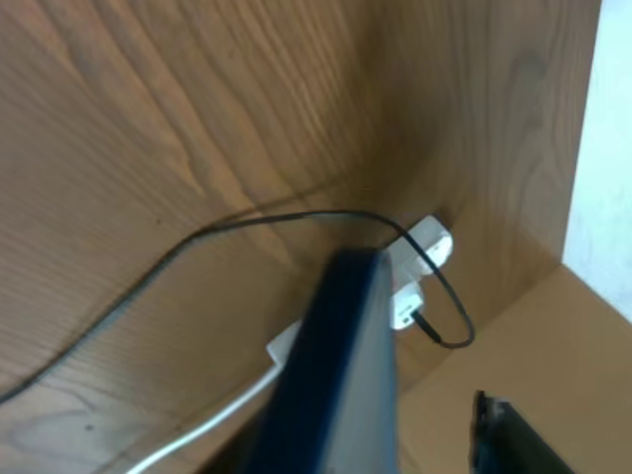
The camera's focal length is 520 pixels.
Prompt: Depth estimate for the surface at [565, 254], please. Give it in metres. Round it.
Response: 0.82 metres

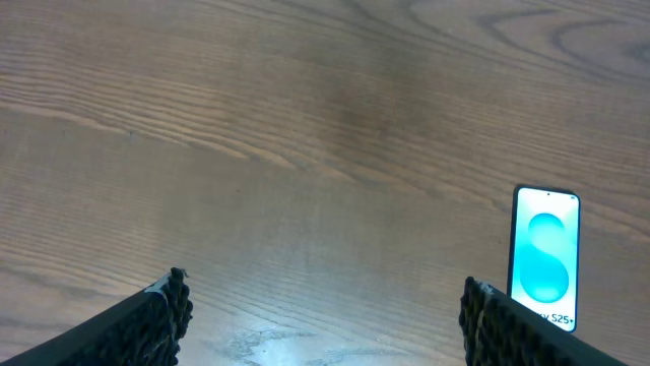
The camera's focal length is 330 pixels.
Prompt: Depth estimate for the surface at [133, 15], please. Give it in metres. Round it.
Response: 0.44 metres

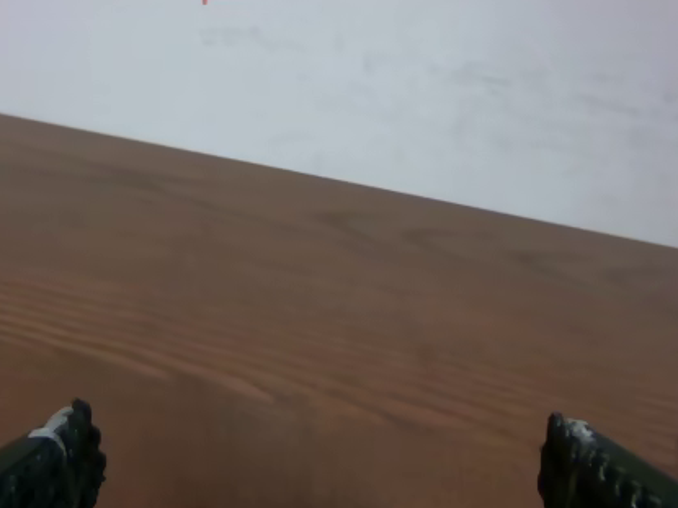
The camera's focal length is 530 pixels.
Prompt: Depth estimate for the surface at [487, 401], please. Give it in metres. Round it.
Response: 0.35 metres

